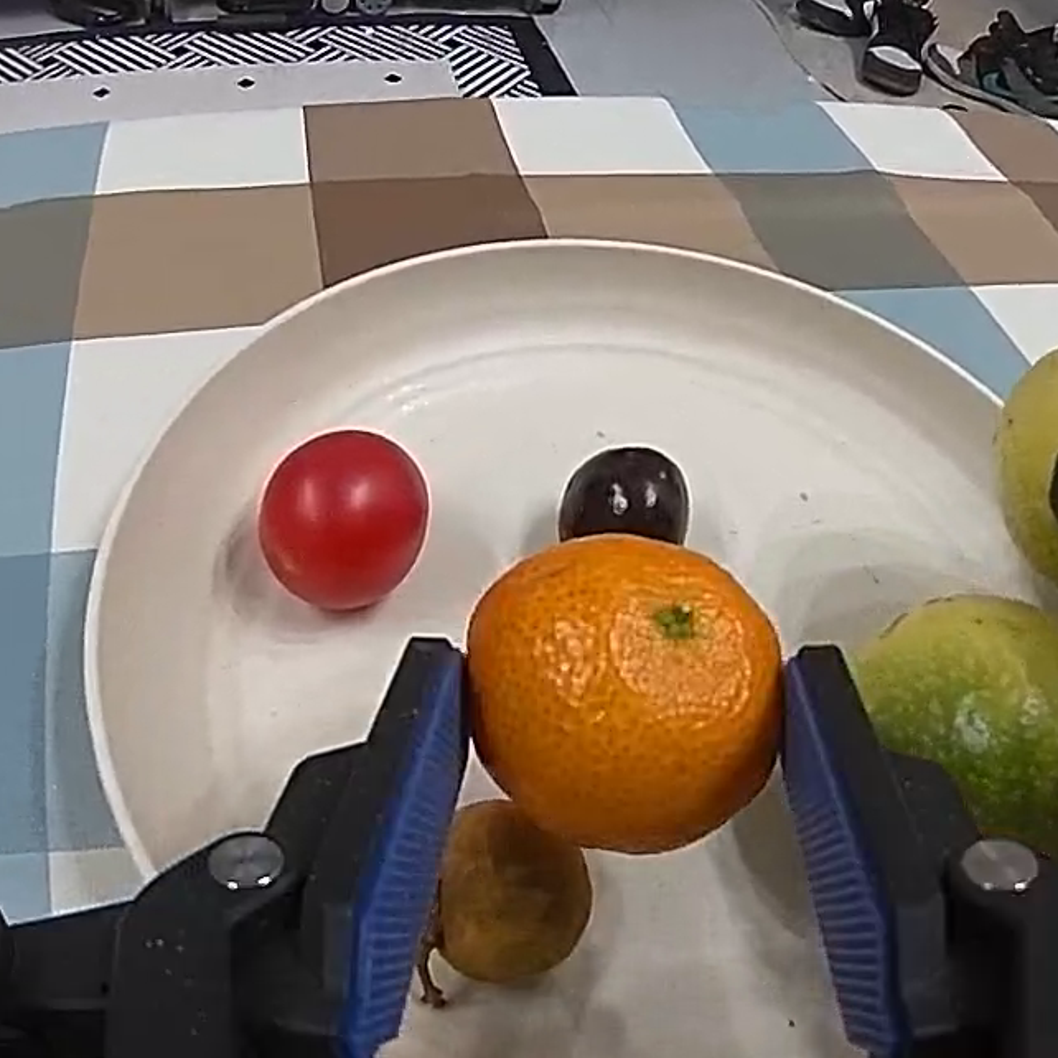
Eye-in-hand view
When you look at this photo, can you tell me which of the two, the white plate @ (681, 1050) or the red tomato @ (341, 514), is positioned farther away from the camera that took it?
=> the red tomato
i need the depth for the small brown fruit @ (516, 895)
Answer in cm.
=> approximately 12.9cm
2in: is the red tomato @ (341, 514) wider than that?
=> no
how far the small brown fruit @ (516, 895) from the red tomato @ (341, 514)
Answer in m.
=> approximately 0.070m
